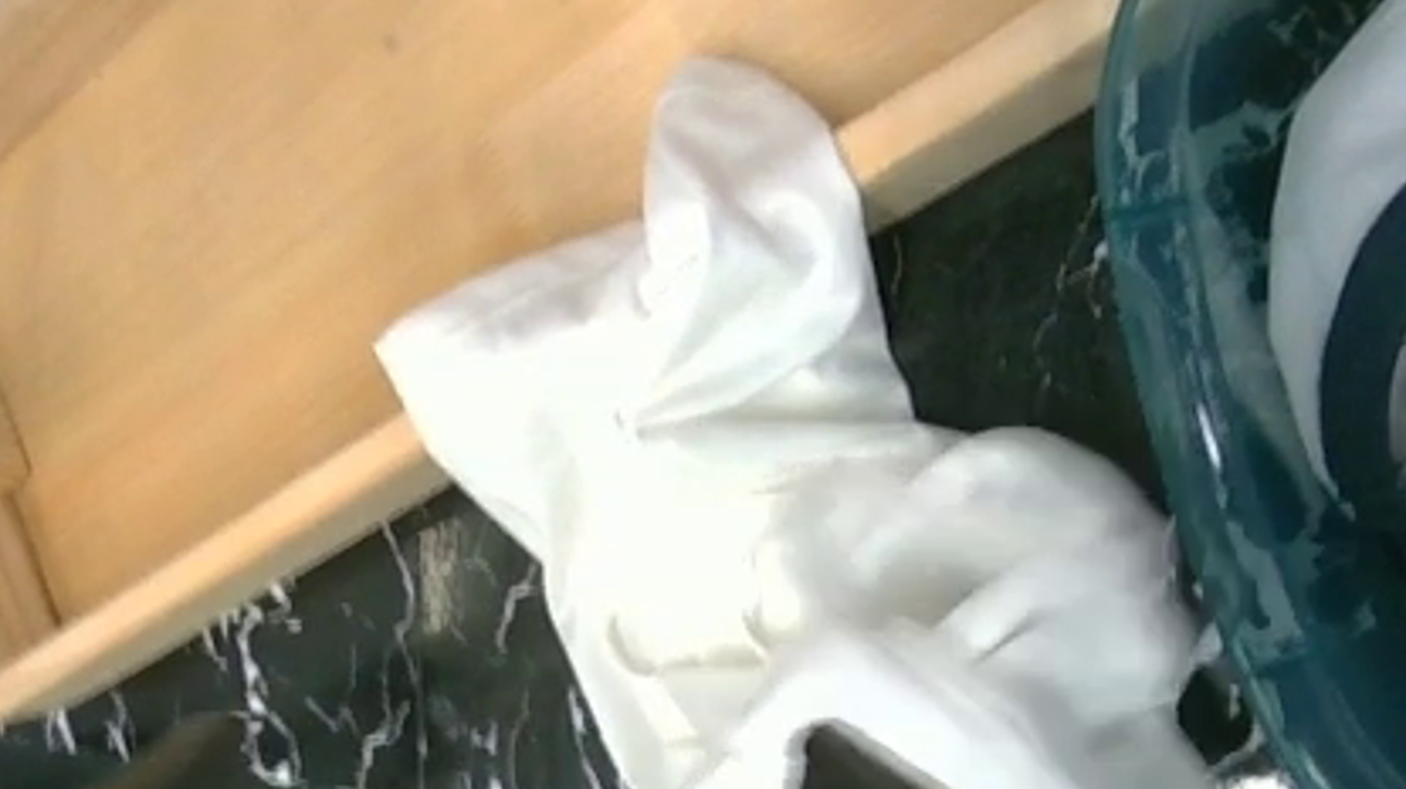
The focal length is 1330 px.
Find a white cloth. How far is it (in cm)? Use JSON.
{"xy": [665, 394], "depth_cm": 36.4}
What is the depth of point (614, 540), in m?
0.403
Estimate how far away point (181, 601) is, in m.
0.479
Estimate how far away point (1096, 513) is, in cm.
33.7
